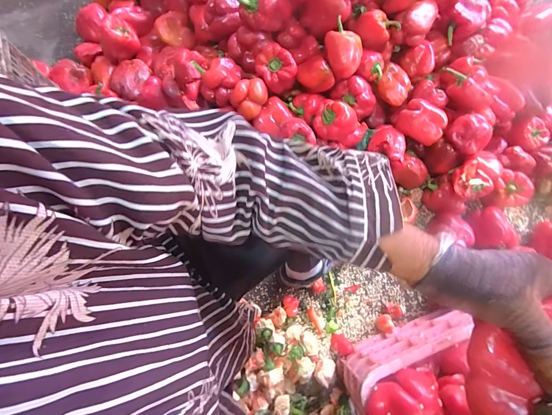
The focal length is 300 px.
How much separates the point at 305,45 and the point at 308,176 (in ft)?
2.06

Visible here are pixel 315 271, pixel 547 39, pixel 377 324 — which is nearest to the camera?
pixel 315 271

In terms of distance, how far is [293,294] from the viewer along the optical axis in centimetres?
75.1

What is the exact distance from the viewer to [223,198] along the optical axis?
0.24 m

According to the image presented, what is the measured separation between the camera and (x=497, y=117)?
799mm

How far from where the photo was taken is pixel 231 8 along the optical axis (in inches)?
28.83

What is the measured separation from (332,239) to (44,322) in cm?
20.5

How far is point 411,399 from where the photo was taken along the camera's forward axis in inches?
16.12

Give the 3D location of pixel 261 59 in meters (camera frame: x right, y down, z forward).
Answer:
(-0.035, -0.363, 0.739)

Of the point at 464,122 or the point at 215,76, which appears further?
the point at 215,76

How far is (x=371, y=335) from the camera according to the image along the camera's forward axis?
721mm

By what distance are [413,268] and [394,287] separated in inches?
22.15

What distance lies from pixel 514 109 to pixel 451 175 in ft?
0.77

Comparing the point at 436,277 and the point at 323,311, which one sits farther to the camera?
the point at 323,311

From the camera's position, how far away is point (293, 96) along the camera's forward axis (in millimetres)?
776

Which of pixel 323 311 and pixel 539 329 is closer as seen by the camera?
pixel 539 329

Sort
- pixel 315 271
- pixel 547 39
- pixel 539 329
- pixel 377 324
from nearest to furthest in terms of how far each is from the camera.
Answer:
pixel 539 329
pixel 315 271
pixel 377 324
pixel 547 39

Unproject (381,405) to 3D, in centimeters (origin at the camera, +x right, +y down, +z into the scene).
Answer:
(14.6, 27.3, 41.5)

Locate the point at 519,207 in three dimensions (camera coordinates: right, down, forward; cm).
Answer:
(70.2, 0.1, 86.5)

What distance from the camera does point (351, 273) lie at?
759mm

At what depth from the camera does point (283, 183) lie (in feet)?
0.87

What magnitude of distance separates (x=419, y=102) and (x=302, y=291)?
546 mm
